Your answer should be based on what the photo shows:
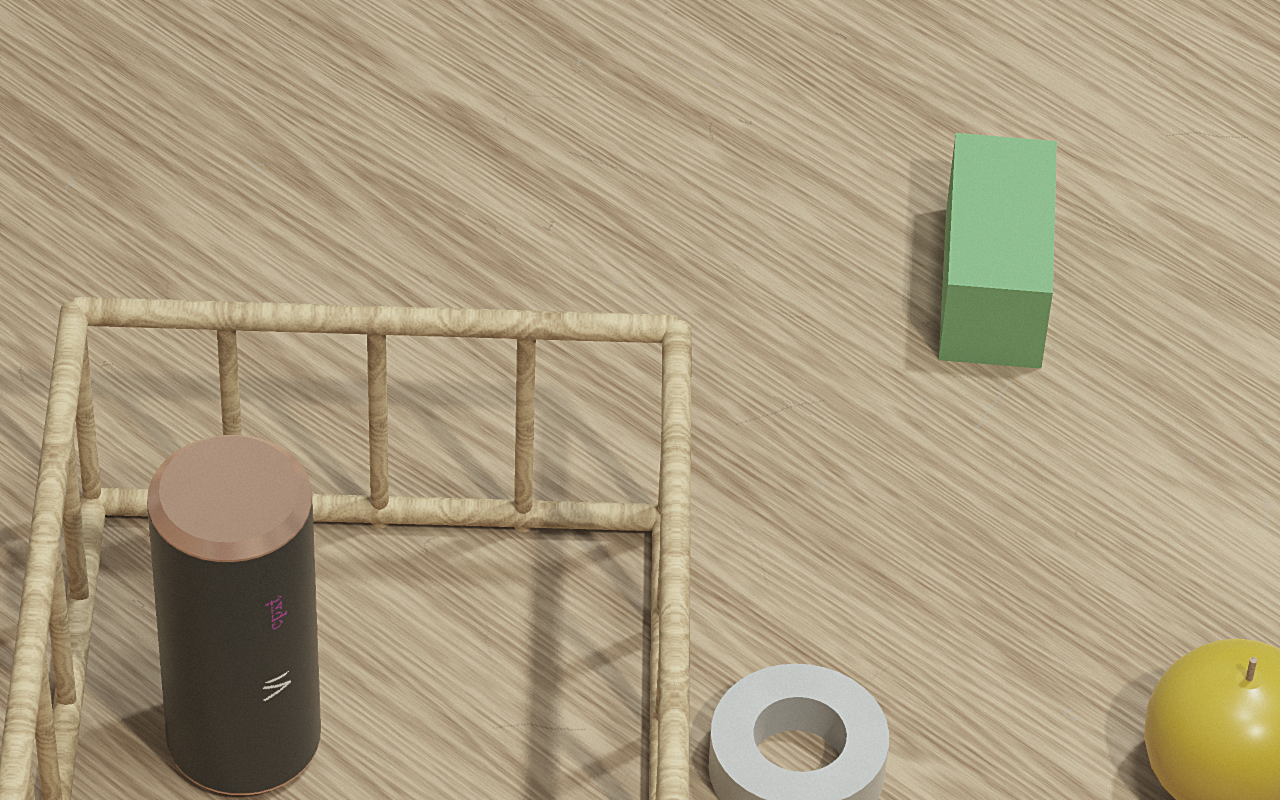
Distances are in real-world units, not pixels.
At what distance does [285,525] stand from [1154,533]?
1.152 ft

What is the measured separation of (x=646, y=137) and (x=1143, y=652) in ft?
1.005

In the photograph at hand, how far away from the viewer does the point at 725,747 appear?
4.903 ft

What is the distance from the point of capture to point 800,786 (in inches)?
58.44

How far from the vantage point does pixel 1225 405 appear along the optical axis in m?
1.630

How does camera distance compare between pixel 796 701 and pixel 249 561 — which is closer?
pixel 249 561

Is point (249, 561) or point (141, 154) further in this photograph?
point (141, 154)

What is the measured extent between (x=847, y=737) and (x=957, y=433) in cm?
16.3

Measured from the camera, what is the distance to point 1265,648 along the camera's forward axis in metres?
1.486

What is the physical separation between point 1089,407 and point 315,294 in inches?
11.54

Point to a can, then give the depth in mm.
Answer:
(236,612), 1419 mm

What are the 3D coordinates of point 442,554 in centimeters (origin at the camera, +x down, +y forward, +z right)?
(5.5, 157.1, -7.1)

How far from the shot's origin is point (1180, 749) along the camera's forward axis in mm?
1471

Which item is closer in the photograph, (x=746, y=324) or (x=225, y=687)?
(x=225, y=687)

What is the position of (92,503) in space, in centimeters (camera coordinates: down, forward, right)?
(3.7, 156.7, -19.5)

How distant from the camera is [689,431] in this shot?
4.817ft

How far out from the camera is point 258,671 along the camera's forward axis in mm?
1444

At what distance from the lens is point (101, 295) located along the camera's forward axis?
164.9 cm
